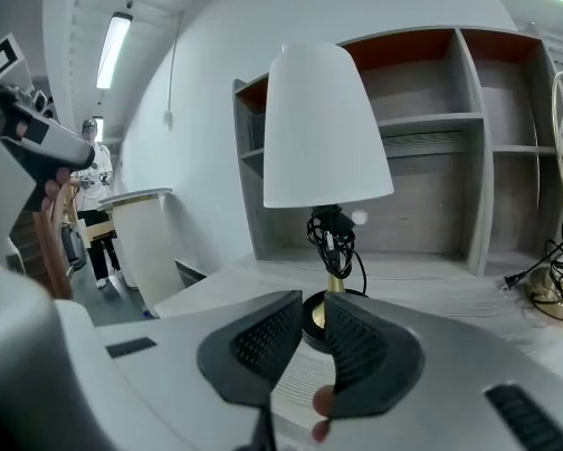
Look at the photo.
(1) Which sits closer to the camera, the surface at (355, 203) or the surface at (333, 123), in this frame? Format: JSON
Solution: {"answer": "surface at (333, 123)"}
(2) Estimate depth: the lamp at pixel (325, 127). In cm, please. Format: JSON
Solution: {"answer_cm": 12.7}
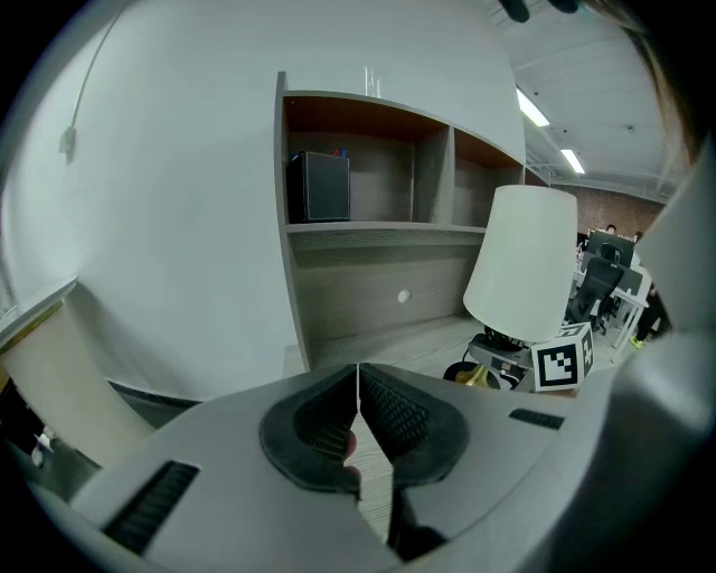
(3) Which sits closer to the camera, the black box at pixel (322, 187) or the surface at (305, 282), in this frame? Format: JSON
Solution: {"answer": "black box at pixel (322, 187)"}
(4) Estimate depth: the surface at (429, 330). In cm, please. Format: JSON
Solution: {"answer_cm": 53.4}
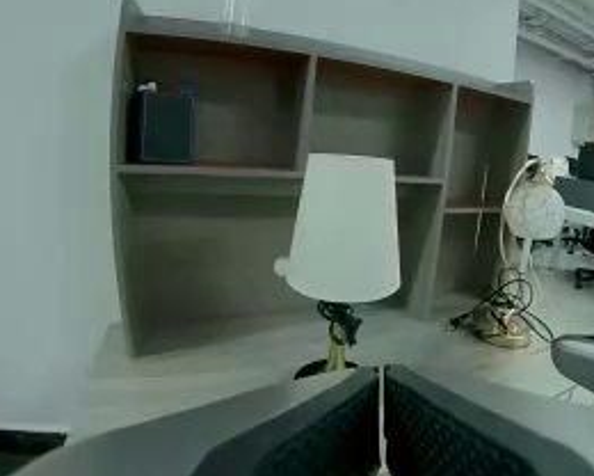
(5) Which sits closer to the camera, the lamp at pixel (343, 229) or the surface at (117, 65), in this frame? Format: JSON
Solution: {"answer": "lamp at pixel (343, 229)"}
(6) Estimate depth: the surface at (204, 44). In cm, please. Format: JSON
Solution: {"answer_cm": 53.0}
